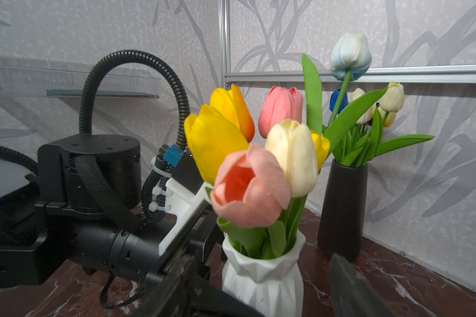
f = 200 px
End effector frame, image vertical: up or down toward the white vase at pixel <260, 280>?
down
how far is the white vase at pixel <260, 280> in front of gripper along the direction its pointing
Report lengths in inches. Leave out the unit.
1.4
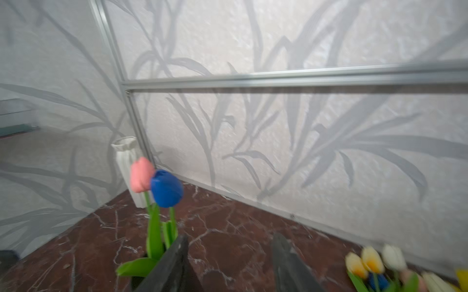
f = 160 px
End effector frame, image vertical: up or down toward the flowers?
down
how far is the flowers in front of gripper along the direction its pointing
Report lengths in inches. Leave out the unit.
5.1
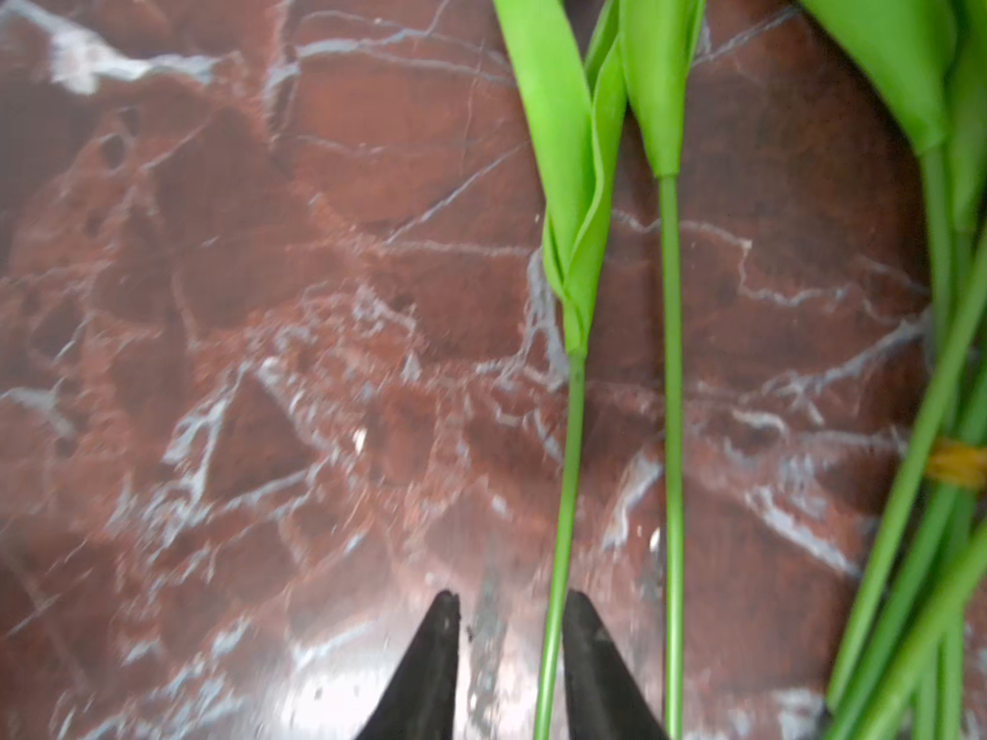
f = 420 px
how far is the green stem at pixel <566, 513> in front of gripper along the direction its pointing
Report lengths in inches. Leave out the unit.
1.5
